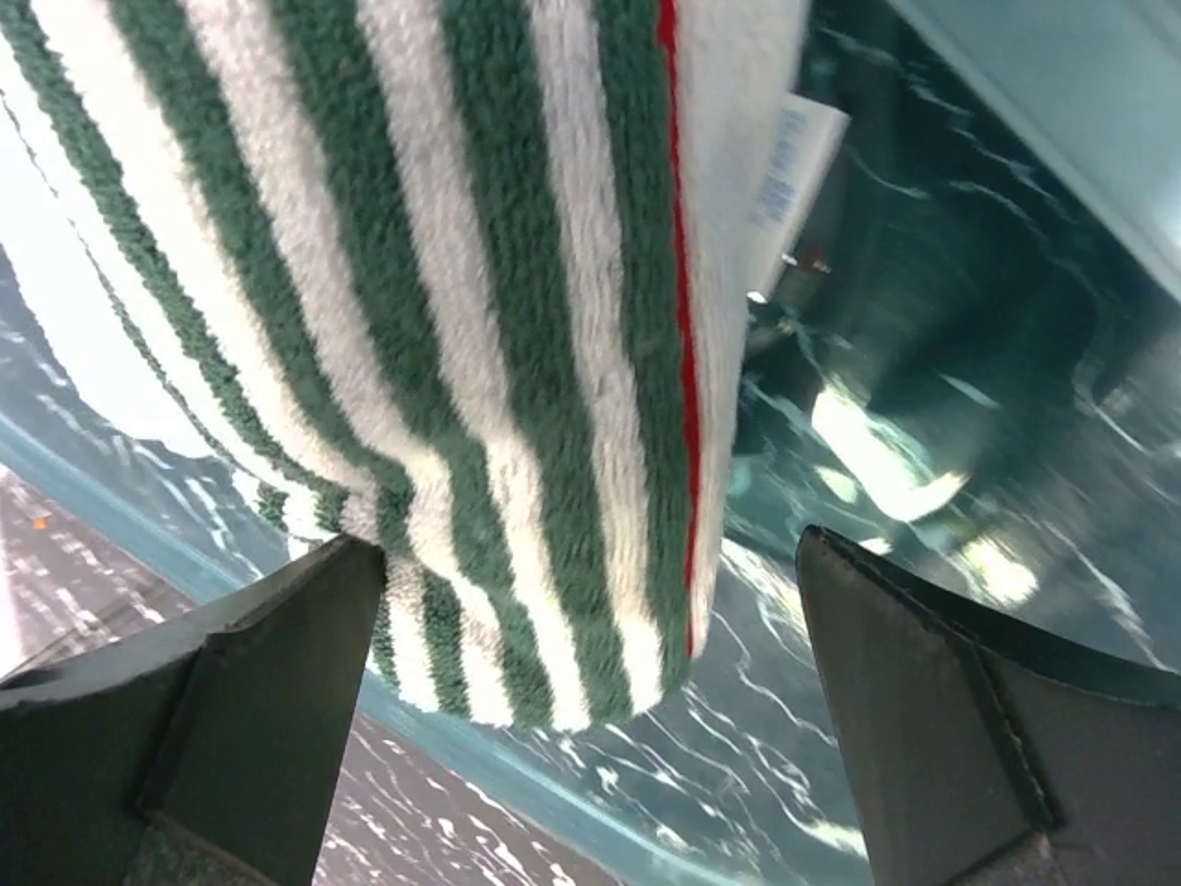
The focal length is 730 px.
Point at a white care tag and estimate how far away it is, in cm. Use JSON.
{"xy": [809, 128], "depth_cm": 12.7}
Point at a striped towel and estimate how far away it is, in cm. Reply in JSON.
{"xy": [416, 244], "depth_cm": 9.6}
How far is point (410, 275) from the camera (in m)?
0.10
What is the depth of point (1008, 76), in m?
0.12
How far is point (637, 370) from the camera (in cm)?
10.9
